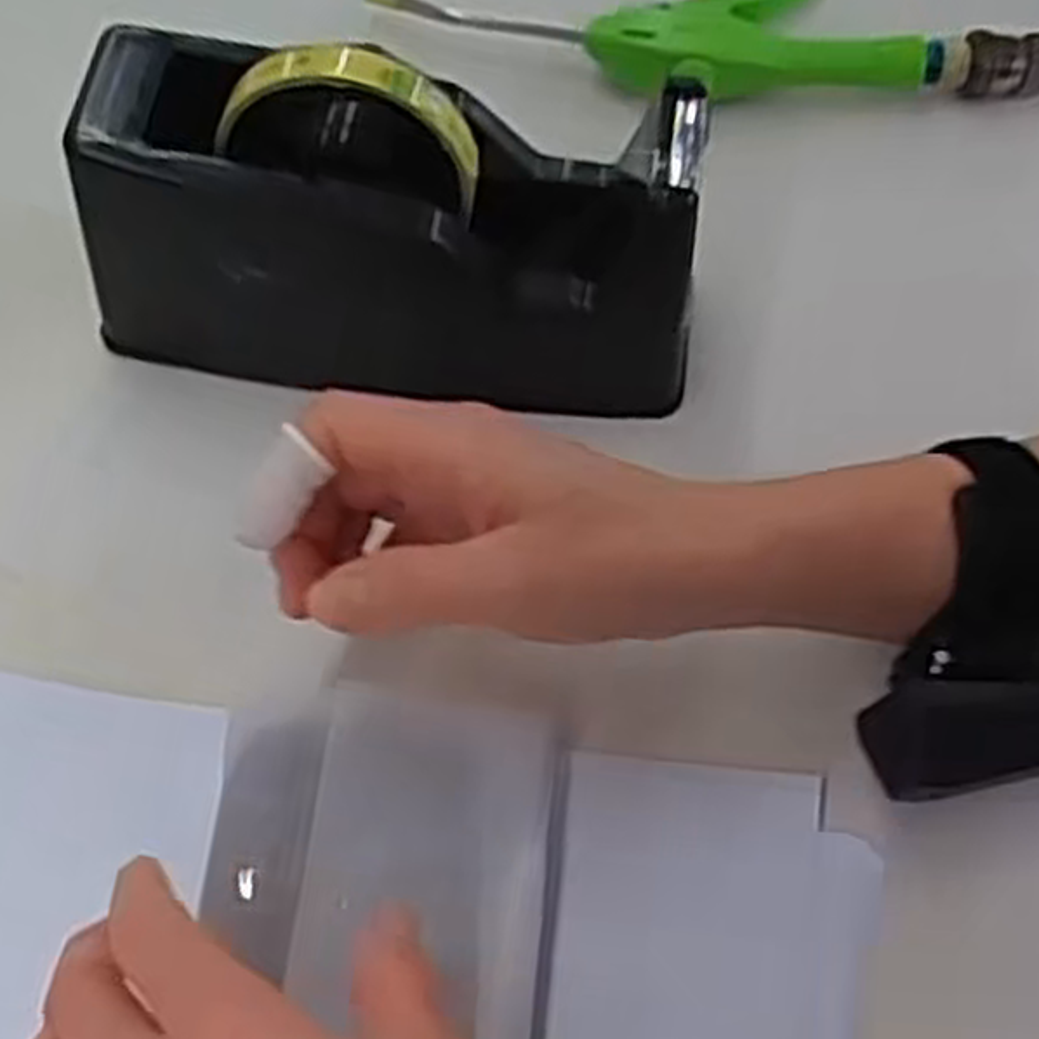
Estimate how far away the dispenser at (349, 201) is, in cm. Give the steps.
Endpoints: (72, 192), (696, 254)
Physical size ≈ 20.6 cm
Apparent size = √((696 - 72)² + (254 - 192)²) = 627 px
Focal length ≈ 1340 px
Depth = focal length × physical size / apparent size = 1340 × 20.6 / 627 = 44.0 cm
